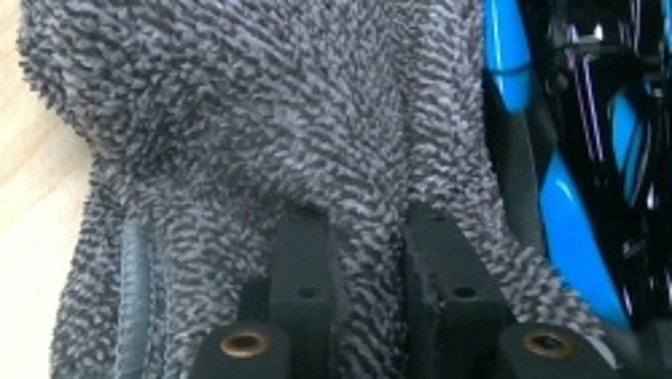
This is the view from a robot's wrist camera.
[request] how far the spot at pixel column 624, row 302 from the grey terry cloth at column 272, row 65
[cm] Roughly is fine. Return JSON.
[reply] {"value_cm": 7}
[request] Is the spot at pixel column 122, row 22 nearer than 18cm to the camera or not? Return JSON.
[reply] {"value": true}
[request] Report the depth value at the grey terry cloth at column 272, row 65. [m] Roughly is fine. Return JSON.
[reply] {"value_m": 0.08}
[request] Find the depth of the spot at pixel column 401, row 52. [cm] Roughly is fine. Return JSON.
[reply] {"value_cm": 10}
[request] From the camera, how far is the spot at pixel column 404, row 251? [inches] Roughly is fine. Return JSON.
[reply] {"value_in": 3}
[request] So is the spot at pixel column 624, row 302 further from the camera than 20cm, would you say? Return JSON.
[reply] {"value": false}
